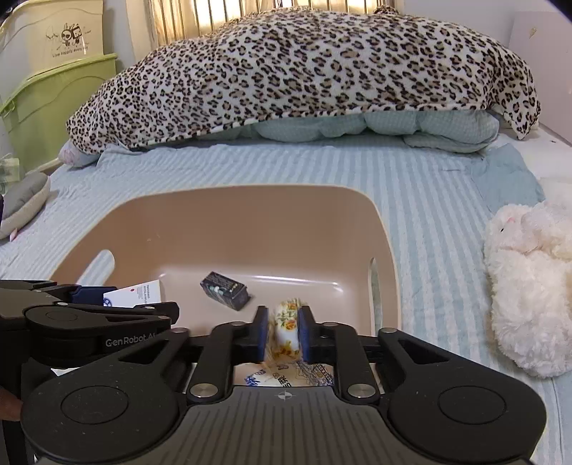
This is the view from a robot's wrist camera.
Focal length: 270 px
Operator: Depth comparison between point <456, 240> and point <453, 158>: which is farther?
Robot: Point <453, 158>.
Operator: Does point <467, 196> lie beyond 0.3 m of the camera?
Robot: Yep.
Operator: In three-dimensional space, how far apart are point <467, 196> and point <385, 140>? A rough figure will do.
Robot: ~0.31 m.
Operator: What's nearer the camera in this picture, point <247, 28> or point <81, 182>?
Robot: Point <247, 28>.
